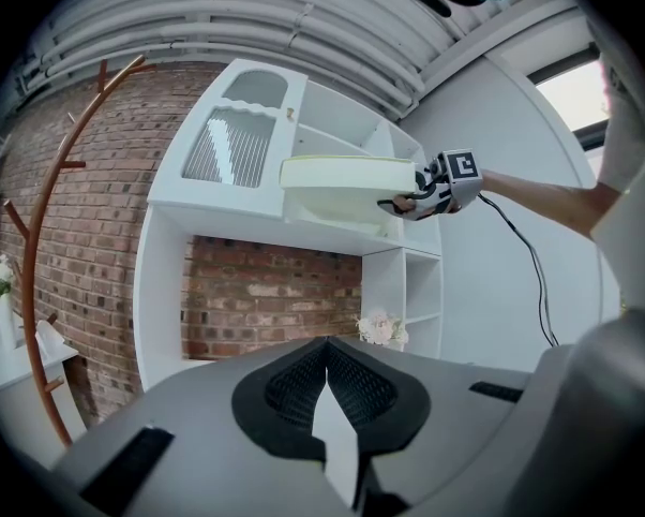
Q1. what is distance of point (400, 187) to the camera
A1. Approximately 9.6 in.

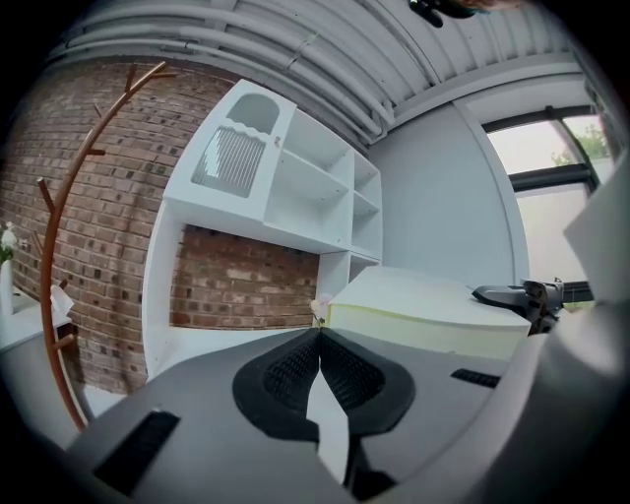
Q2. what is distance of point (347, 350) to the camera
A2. Approximately 3.0 in.

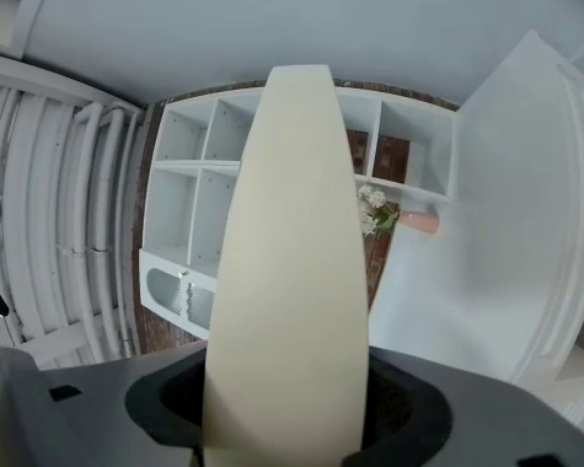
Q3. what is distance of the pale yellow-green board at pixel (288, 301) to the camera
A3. Approximately 2.6 in.

